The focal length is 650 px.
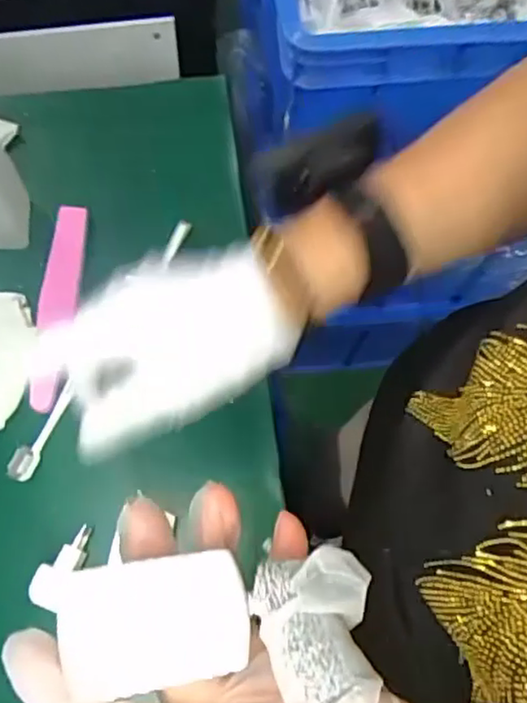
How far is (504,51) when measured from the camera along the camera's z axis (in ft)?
1.73

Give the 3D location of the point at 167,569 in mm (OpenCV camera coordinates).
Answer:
(-31, 70, 201)

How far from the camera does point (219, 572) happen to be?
0.682 feet

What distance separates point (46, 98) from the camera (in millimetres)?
589

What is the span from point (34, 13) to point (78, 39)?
47 millimetres

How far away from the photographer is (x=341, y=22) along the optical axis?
2.137 ft

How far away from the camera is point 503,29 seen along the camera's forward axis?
0.51 meters

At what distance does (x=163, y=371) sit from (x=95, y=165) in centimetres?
32.7

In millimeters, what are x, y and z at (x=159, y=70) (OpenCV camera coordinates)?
(-113, -303, 715)

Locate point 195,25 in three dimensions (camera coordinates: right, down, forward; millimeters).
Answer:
(-69, -326, 668)

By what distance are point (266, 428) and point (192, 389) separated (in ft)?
0.61

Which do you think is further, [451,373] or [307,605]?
[451,373]

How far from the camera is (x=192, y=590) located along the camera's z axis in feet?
0.67

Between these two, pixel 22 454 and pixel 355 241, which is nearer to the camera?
pixel 355 241

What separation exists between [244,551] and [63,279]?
270mm

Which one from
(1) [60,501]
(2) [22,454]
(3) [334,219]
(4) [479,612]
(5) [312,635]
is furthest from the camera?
(1) [60,501]

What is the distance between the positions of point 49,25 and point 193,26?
5.52 inches

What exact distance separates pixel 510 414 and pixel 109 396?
19.3 cm

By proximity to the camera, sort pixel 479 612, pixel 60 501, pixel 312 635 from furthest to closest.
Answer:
pixel 60 501 → pixel 479 612 → pixel 312 635

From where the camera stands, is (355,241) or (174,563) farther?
(355,241)

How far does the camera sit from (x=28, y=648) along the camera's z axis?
0.20 metres

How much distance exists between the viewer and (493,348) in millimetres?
286

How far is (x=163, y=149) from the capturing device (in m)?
0.58
